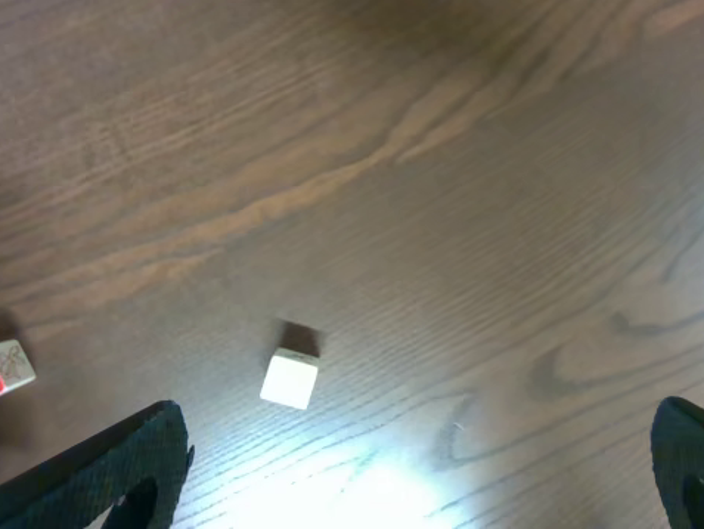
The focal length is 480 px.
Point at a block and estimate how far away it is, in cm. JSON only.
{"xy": [290, 374], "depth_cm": 31.4}
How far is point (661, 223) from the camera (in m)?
0.383
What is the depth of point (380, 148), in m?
0.353
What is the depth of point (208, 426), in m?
0.337
